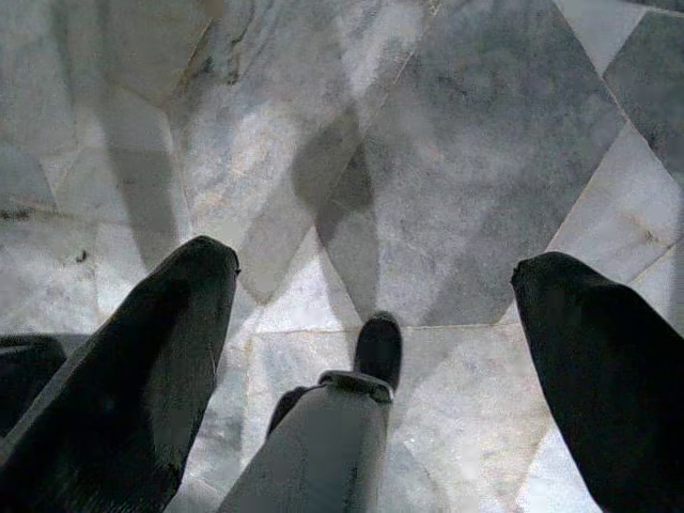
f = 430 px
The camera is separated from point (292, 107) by 0.645 m.
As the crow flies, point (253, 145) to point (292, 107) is 0.082 m.
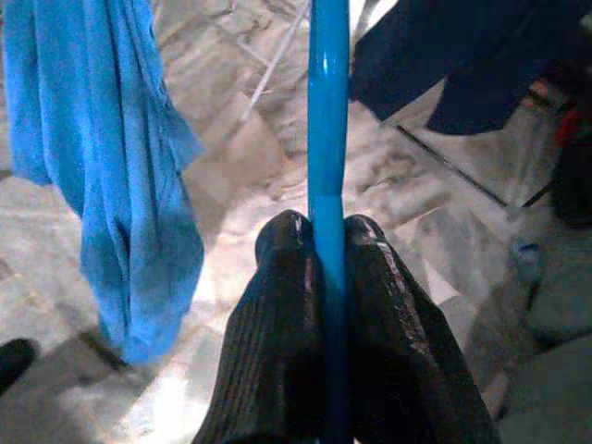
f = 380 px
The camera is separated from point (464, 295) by 1.040 m.
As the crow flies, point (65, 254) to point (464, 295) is 1.017 m.
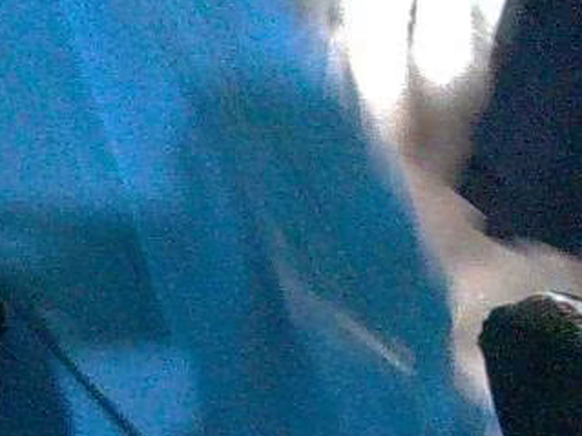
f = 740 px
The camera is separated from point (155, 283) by 0.104 m.
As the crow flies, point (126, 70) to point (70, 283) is 0.031 m.
